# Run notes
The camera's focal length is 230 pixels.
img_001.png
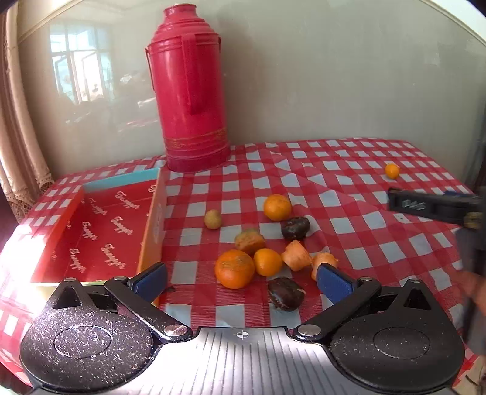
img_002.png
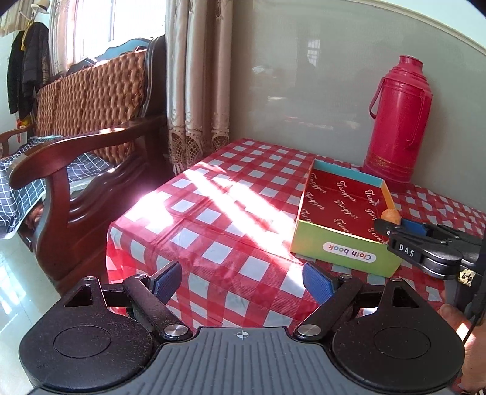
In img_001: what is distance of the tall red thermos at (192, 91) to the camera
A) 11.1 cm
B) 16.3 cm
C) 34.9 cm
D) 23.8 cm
C
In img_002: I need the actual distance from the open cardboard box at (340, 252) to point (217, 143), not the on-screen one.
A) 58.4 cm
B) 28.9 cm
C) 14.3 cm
A
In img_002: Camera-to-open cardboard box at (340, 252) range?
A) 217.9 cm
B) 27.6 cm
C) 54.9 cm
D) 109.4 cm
B
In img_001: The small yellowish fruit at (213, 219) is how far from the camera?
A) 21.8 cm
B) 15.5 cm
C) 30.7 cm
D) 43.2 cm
C
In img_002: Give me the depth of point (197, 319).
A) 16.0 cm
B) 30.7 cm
B
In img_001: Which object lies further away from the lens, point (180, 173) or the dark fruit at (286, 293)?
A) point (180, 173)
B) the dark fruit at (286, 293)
A
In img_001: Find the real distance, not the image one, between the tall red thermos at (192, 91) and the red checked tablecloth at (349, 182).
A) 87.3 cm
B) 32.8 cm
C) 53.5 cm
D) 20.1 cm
B
